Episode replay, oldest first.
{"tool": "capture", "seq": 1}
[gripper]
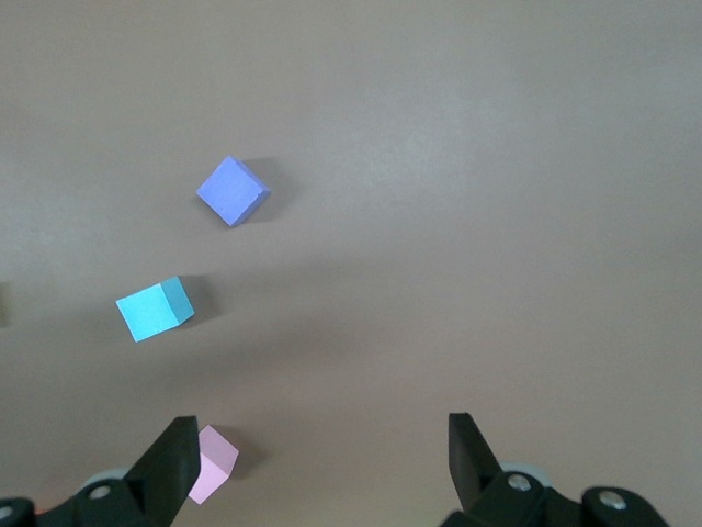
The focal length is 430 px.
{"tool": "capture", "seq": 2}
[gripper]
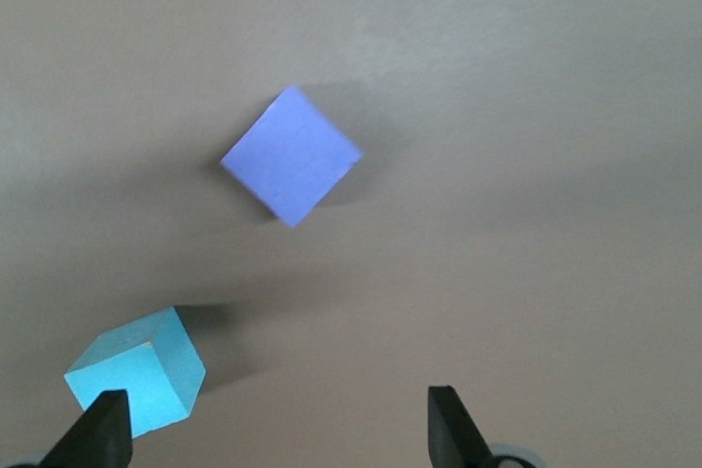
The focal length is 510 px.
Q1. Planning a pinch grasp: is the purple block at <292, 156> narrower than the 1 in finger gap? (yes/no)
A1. no

